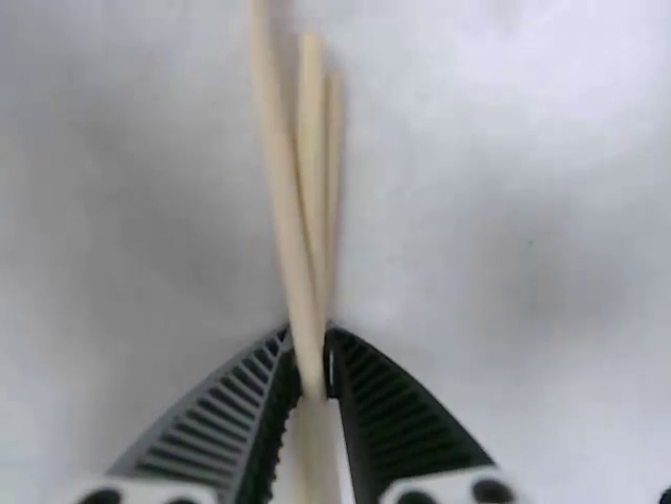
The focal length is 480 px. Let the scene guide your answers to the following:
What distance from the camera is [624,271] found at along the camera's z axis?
132mm

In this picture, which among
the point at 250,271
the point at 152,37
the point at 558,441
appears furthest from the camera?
the point at 558,441

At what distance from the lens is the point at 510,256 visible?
12.5 centimetres

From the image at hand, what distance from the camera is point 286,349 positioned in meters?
0.12

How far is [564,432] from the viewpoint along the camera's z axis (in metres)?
0.16

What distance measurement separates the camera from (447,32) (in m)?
0.09

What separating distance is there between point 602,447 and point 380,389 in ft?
0.38

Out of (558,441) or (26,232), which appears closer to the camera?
(26,232)

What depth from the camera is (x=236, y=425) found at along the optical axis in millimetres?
96

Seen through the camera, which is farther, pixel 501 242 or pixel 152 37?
pixel 501 242

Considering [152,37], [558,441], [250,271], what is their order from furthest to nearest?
[558,441]
[250,271]
[152,37]

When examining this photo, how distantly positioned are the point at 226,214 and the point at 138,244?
0.80 inches

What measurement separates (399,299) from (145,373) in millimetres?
70

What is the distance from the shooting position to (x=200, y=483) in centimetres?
8.4

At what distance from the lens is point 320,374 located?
12.5cm

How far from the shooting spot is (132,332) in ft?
0.39

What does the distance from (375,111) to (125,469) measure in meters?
0.09

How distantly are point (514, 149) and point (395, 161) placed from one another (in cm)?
2.8

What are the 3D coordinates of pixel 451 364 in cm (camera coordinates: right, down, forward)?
(3.8, 3.5, 14.1)

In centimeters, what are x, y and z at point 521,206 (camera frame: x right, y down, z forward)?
(4.8, -1.0, 11.7)

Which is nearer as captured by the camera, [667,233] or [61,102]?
[61,102]

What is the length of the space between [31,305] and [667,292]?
0.17 metres

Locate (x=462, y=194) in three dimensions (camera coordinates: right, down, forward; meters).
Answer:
(0.033, -0.012, 0.113)
